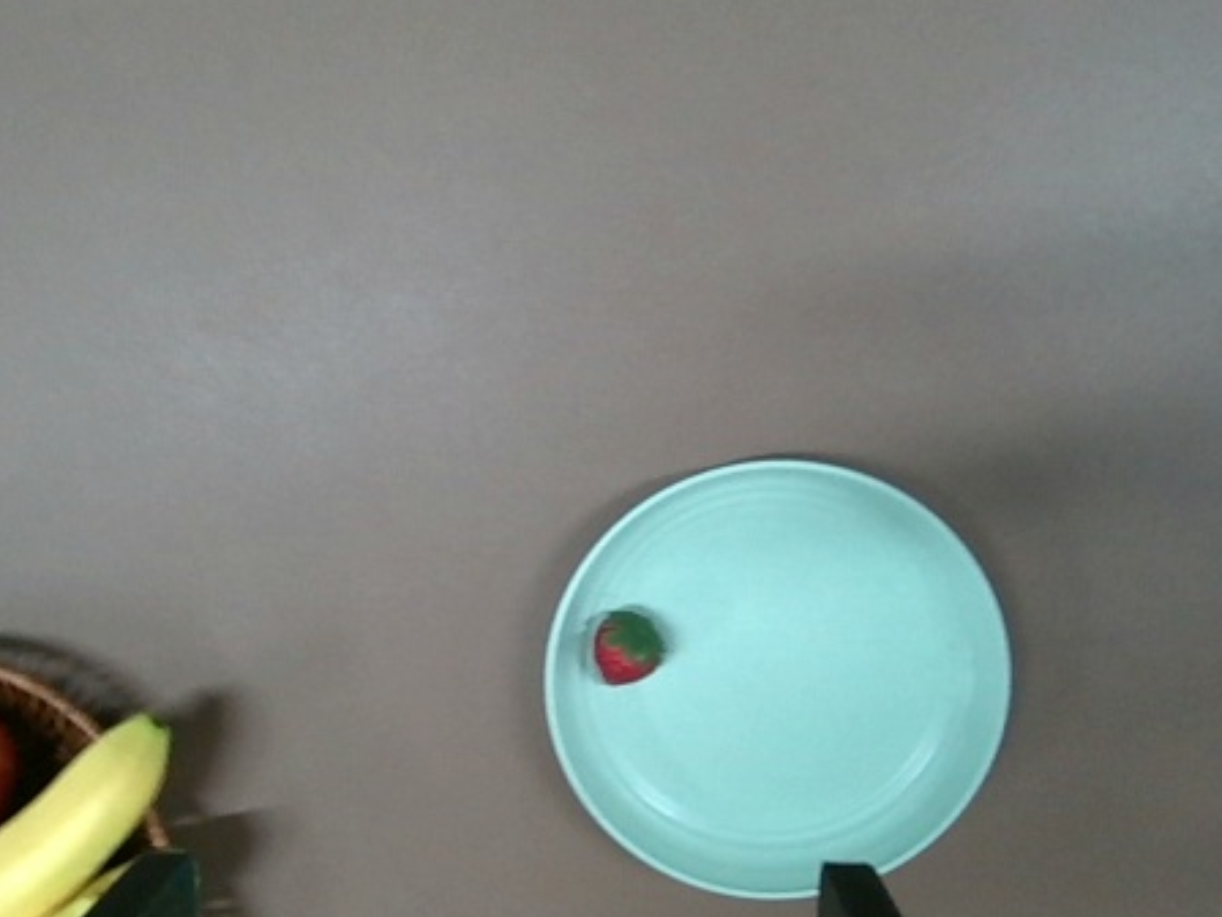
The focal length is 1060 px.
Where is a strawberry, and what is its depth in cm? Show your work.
Position in the image: (626, 645)
Endpoints: (609, 612), (642, 678)
Size in pixels = √((642 - 609)² + (678 - 612)²) = 74 px
True size ≈ 3.1 cm
Depth = focal length · true size / size in pixels = 1060 · 3.1 / 74 = 44.4 cm
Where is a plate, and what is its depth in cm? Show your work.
Position in the image: (819, 716)
Endpoints: (546, 678), (1010, 678)
Size in pixels = 1010 - 546 = 464 px
True size ≈ 19.9 cm
Depth = focal length · true size / size in pixels = 1060 · 19.9 / 464 = 45.5 cm
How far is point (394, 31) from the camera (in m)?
0.44
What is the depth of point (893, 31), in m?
0.43
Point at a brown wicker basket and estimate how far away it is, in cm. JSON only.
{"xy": [50, 727], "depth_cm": 48.3}
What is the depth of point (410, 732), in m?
0.50
